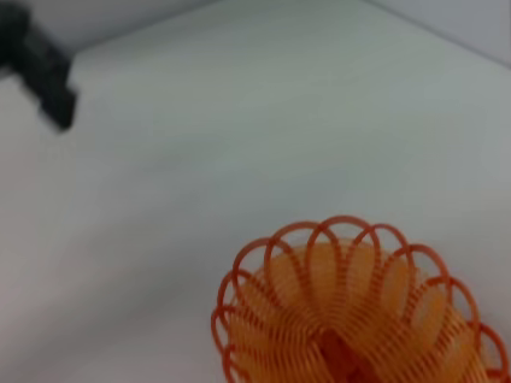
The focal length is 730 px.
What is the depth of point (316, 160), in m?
0.571
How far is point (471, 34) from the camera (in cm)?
66.3
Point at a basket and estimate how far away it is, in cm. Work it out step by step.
Position in the image: (339, 307)
Opposite edges: (218, 299), (473, 299)
Span in the image = 473 − 218 = 255 px
Physical span ≈ 15.3 cm
Distance from the camera = focal length × physical span ÷ span in the image = 730 × 15.3 ÷ 255 = 43.8 cm
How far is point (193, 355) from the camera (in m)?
0.430
